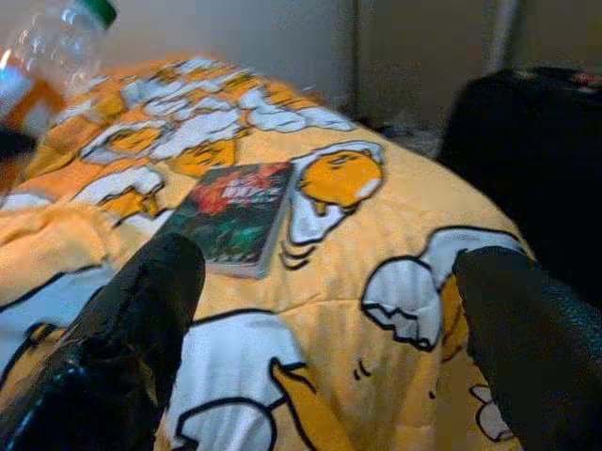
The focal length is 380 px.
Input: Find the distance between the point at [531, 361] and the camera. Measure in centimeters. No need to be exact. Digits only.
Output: 7
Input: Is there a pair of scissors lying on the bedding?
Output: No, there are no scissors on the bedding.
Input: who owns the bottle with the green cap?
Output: Can't tell from the photo.
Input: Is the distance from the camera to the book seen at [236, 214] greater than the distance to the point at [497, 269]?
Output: Yes
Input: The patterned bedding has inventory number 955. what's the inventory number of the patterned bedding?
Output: The patterned bedding's inventory number is 955.
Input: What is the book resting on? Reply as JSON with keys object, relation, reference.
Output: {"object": "book", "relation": "on", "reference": "patterned bedding"}
